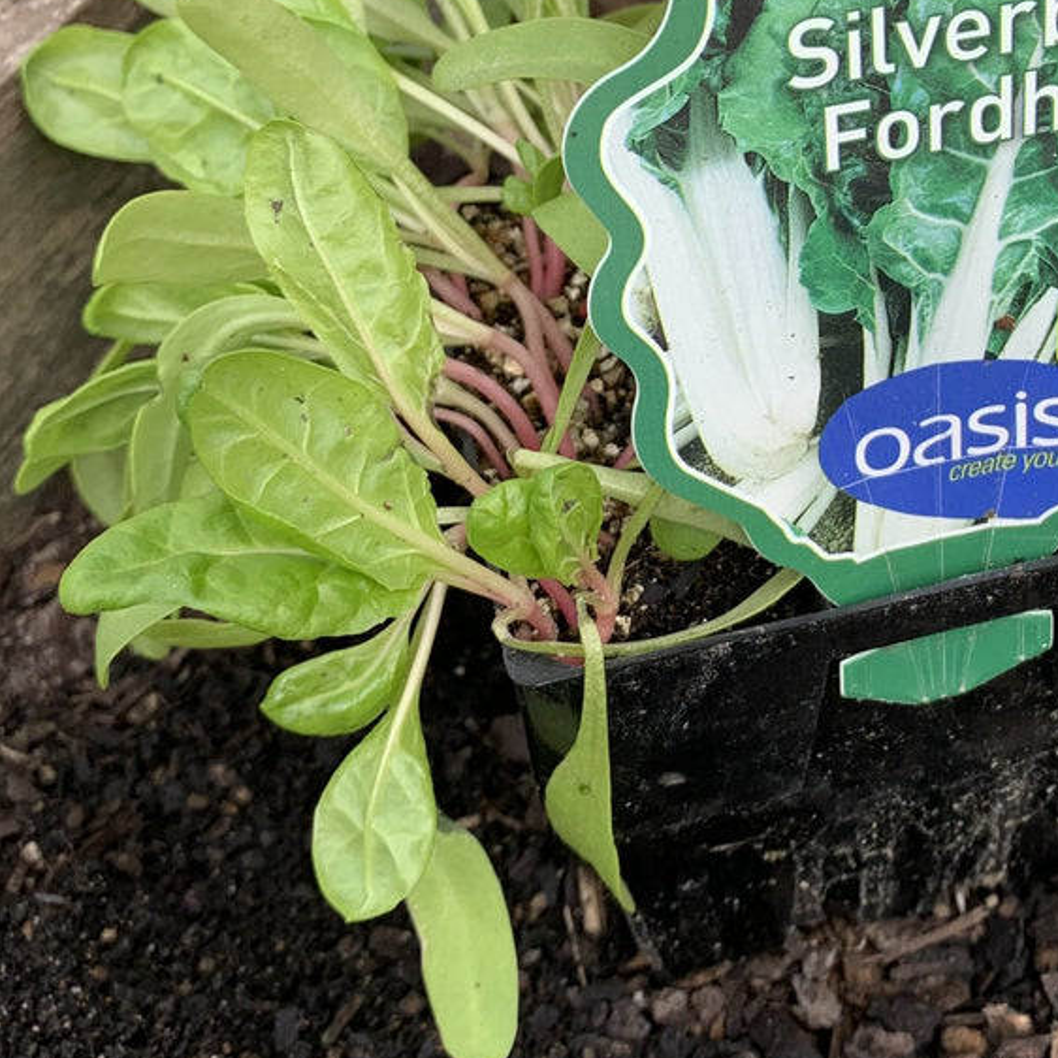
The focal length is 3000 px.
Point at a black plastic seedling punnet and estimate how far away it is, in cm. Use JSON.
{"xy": [897, 778], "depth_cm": 40.8}
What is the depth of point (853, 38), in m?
0.341
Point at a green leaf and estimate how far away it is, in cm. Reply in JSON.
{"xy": [224, 573], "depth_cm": 37.0}
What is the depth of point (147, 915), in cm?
43.8
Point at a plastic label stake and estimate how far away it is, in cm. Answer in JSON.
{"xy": [976, 102], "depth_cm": 34.9}
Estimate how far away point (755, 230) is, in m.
0.353
